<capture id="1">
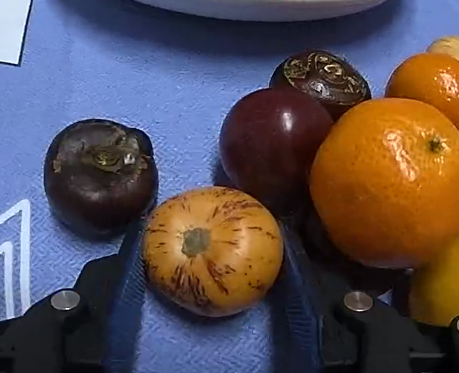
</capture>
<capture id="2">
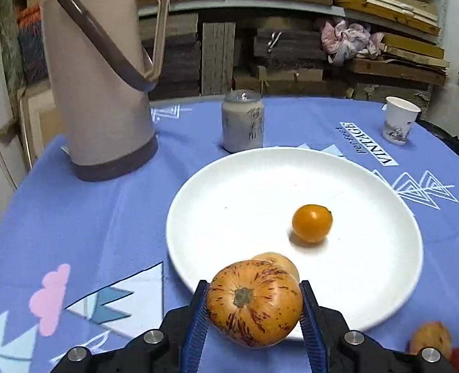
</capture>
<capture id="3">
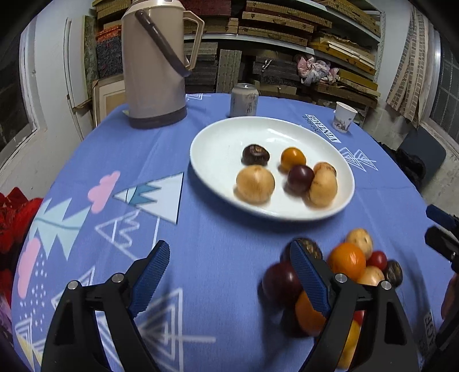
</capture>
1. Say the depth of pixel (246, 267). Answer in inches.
approximately 6.5 inches
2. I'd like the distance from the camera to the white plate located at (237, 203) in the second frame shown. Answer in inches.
approximately 11.9 inches
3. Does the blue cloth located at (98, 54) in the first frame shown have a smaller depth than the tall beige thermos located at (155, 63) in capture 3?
yes
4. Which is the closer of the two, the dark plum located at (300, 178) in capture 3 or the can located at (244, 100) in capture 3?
the dark plum
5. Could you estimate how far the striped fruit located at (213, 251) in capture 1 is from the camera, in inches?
approximately 4.0 inches
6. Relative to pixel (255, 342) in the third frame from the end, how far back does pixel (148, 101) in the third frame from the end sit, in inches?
approximately 1.7 inches
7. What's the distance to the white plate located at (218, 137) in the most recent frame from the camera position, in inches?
approximately 11.7 inches
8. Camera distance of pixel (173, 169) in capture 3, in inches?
approximately 10.2 inches
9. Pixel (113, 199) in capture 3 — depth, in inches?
approximately 8.3 inches
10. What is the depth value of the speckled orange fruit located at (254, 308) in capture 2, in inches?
approximately 3.5 inches
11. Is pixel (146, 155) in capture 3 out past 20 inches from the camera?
no
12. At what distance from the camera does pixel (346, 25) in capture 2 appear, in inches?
approximately 44.6 inches
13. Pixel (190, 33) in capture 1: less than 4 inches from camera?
no
